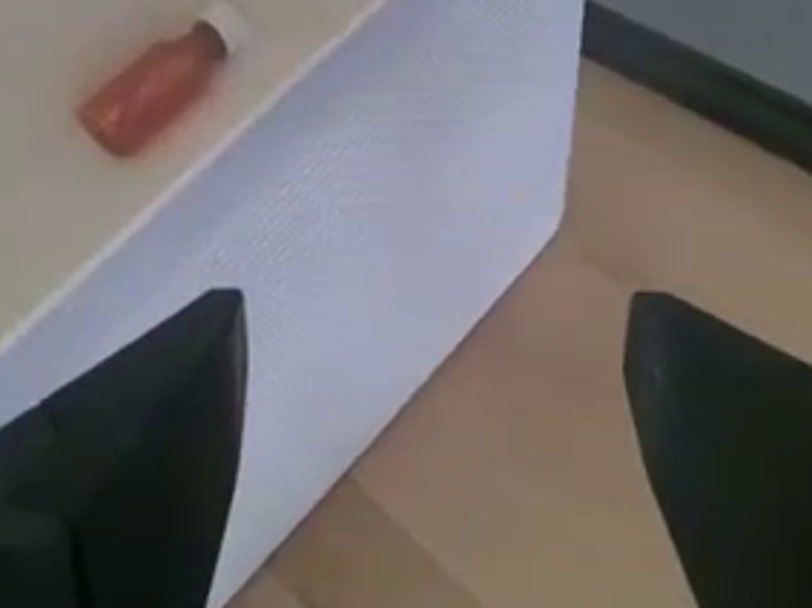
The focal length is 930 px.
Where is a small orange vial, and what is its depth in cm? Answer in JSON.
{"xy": [139, 101], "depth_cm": 50.2}
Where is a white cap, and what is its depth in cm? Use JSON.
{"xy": [222, 18], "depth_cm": 52.0}
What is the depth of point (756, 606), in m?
0.078
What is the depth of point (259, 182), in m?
0.232
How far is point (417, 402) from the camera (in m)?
0.400
